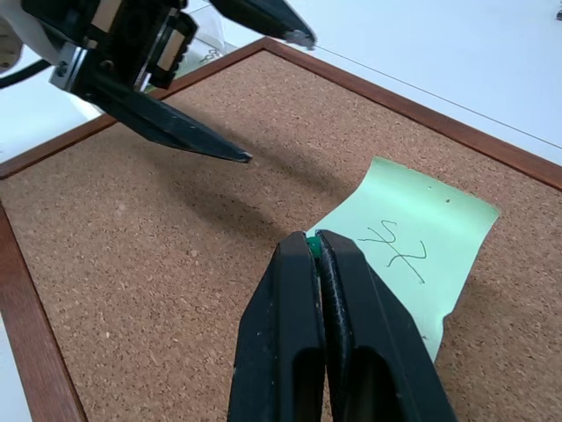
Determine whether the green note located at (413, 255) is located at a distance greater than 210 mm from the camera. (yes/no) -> no
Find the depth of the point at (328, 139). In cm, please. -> approx. 24.5 cm
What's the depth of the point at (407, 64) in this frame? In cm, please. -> approx. 32.4 cm
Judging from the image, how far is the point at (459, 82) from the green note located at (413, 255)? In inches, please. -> approx. 9.7 in
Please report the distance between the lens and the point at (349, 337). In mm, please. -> approx. 60 mm
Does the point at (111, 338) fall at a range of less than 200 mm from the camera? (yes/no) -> yes
